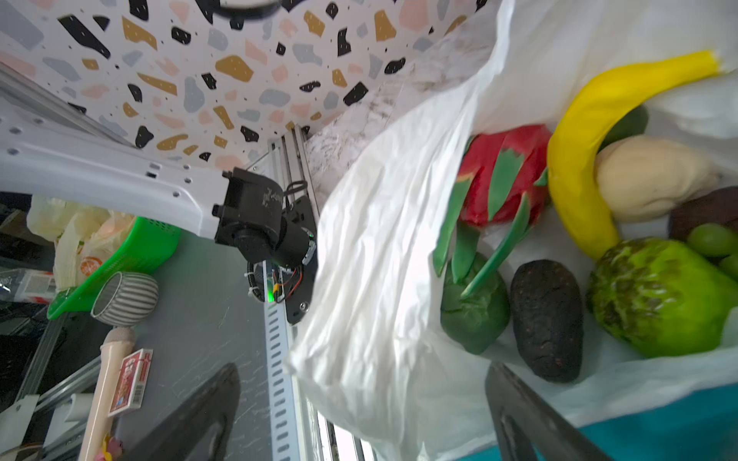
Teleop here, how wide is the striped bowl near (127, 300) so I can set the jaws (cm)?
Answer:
10.8
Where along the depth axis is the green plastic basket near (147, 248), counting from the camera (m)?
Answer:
0.531
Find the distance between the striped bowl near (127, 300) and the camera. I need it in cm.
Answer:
49.6
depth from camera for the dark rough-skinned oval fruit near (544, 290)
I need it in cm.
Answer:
20.1
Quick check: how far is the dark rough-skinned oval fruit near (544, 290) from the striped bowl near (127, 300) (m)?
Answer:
0.671
